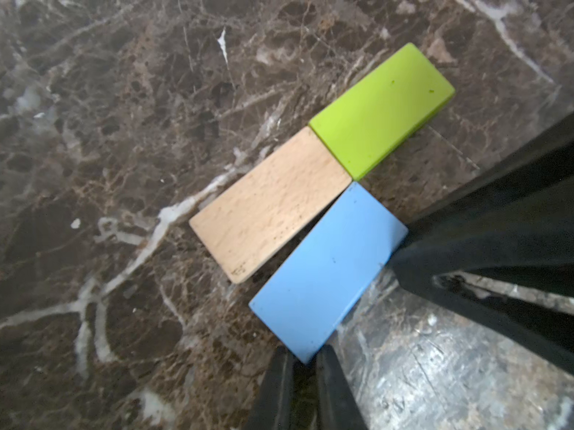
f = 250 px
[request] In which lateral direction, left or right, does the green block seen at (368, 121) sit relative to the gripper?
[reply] right
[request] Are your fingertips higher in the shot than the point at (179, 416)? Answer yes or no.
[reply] yes
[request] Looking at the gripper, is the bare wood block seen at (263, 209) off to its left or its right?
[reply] left
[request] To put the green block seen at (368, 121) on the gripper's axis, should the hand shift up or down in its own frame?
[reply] up
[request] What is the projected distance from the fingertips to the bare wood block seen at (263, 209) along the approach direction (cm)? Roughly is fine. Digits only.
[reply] 2
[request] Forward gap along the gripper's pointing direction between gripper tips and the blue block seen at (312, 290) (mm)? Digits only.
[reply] 6
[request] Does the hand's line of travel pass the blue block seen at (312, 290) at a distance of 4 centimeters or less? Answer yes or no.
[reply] yes
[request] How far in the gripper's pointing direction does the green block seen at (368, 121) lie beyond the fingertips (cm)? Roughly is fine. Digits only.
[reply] 5
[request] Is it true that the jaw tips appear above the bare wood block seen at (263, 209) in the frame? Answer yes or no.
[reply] no
